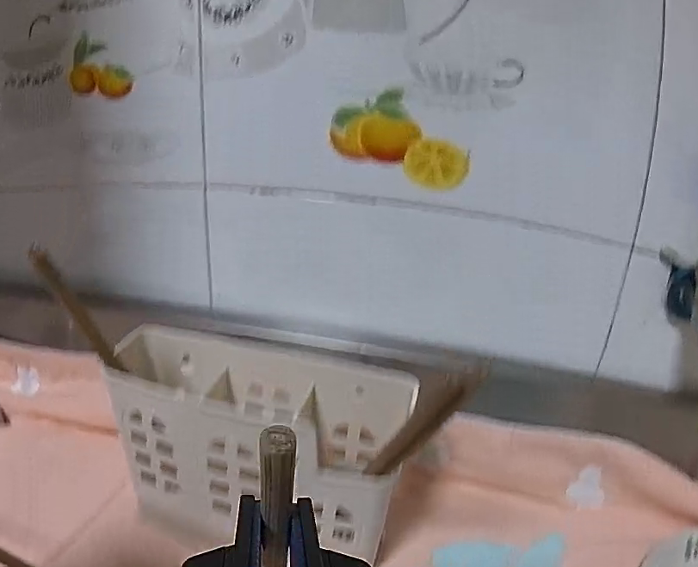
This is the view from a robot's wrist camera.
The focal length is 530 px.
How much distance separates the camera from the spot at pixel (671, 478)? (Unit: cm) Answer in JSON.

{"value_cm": 36.8}

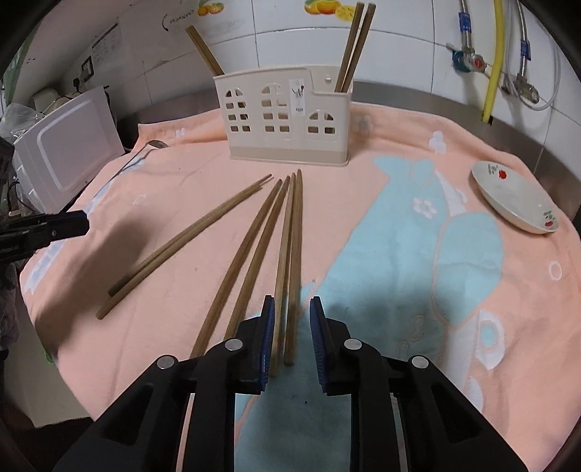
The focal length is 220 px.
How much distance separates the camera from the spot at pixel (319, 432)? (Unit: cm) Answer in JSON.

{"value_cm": 9.8}

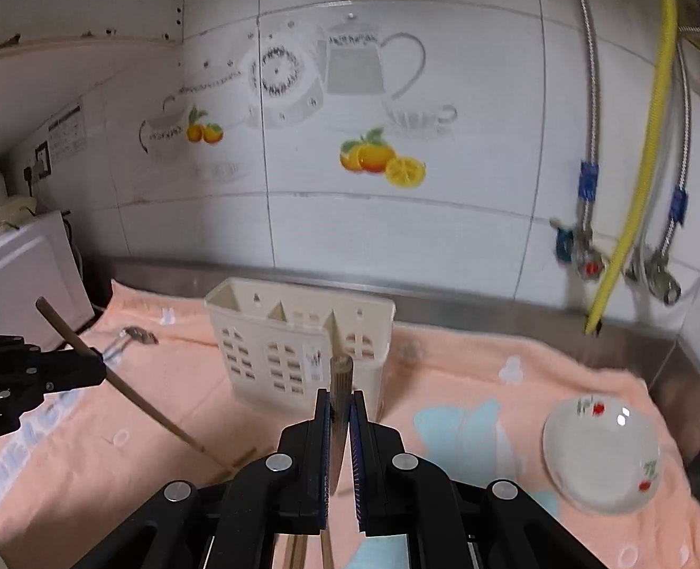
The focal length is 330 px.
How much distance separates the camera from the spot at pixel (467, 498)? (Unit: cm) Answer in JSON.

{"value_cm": 6.6}

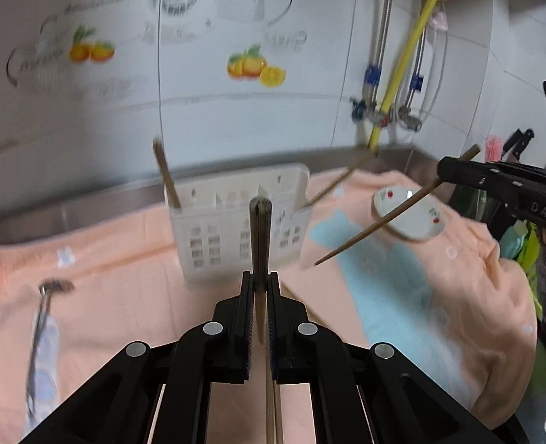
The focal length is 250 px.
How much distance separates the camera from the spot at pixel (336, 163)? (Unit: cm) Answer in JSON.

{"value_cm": 50.7}

